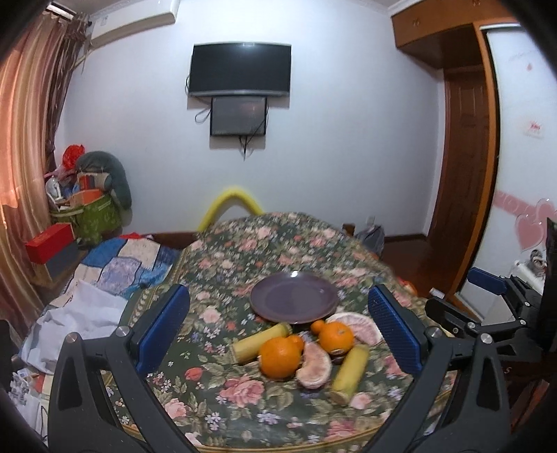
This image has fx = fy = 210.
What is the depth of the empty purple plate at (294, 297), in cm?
45.7
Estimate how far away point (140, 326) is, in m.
0.070
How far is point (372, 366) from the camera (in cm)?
27.4
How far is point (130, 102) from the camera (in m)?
1.171
